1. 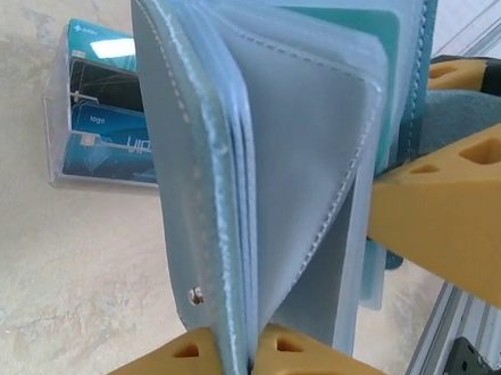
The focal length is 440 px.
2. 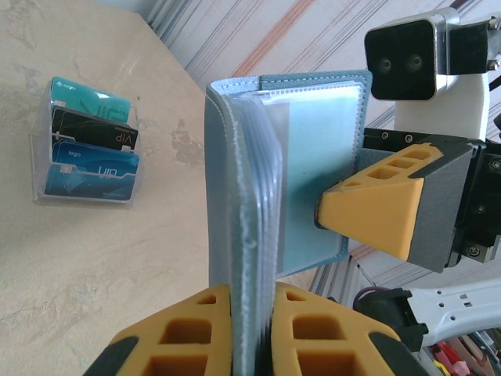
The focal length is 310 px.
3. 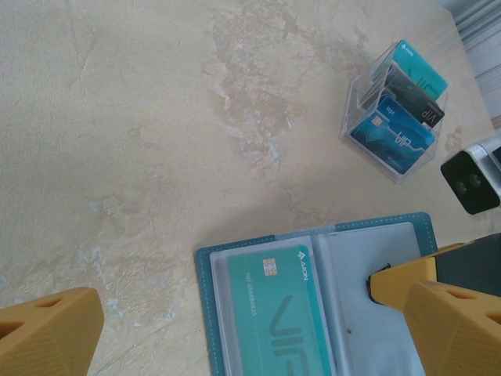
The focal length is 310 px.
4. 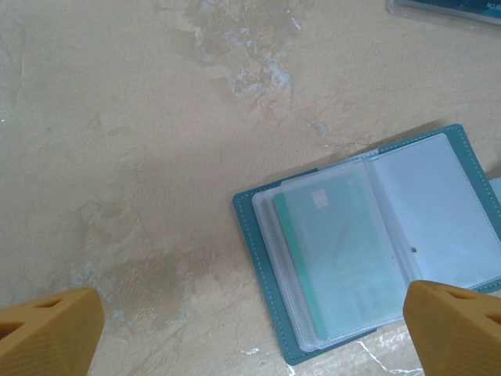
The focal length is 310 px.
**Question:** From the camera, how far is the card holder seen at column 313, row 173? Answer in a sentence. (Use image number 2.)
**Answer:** Seen from the camera, the card holder seen at column 313, row 173 lies at a depth of 5.1in.

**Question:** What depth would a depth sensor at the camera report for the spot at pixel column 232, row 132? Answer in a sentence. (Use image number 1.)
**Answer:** The distance from the camera to the spot at pixel column 232, row 132 is 2.5in.

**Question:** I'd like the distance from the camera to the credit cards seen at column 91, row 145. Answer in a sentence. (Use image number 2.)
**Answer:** The camera sees the credit cards seen at column 91, row 145 at a depth of 13.0in.

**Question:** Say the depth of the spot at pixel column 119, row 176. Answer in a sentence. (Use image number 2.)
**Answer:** The z-distance from the camera to the spot at pixel column 119, row 176 is 13.9in.

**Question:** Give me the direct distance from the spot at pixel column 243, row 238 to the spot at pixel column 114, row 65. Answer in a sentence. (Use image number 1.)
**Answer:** The actual distance between the spot at pixel column 243, row 238 and the spot at pixel column 114, row 65 is close to 13.5in.

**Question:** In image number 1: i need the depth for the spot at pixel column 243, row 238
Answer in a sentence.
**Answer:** From where the picture was taken, the spot at pixel column 243, row 238 is about 2.8in away.

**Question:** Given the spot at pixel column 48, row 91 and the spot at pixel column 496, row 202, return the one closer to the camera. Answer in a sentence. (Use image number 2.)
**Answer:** Looking at the spot at pixel column 48, row 91 and the spot at pixel column 496, row 202, what sits nearer the lens is the spot at pixel column 496, row 202.

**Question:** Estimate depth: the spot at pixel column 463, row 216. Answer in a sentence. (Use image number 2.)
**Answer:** Along the camera's viewing axis, the spot at pixel column 463, row 216 is 6.1in out.

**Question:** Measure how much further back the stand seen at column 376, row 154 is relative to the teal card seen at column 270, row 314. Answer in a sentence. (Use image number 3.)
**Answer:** The distance from the camera to the stand seen at column 376, row 154 exceeds that to the teal card seen at column 270, row 314 by 6.2in.

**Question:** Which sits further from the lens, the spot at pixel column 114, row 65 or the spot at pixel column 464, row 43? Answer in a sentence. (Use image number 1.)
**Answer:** Of the spot at pixel column 464, row 43 and the spot at pixel column 114, row 65, the one with the larger depth is the spot at pixel column 464, row 43.

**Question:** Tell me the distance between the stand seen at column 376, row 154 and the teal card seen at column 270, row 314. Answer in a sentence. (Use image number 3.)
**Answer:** The distance from the stand seen at column 376, row 154 to the teal card seen at column 270, row 314 is 9.5in.

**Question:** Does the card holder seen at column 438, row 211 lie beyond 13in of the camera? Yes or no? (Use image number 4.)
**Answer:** No.

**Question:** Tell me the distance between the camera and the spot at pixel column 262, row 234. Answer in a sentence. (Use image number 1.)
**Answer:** The distance from the camera to the spot at pixel column 262, row 234 comes out to 3.1in.

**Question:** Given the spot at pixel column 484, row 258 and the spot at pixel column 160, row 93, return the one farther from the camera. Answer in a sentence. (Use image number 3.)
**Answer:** As for the spot at pixel column 484, row 258 and the spot at pixel column 160, row 93, the farther away is the spot at pixel column 160, row 93.

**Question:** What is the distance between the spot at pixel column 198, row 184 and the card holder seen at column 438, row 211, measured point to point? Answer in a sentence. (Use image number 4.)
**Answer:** A straight line from the spot at pixel column 198, row 184 to the card holder seen at column 438, row 211 would be 6.0in long.

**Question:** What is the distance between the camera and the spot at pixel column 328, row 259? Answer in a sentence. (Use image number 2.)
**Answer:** The z-distance from the camera to the spot at pixel column 328, row 259 is 5.9in.

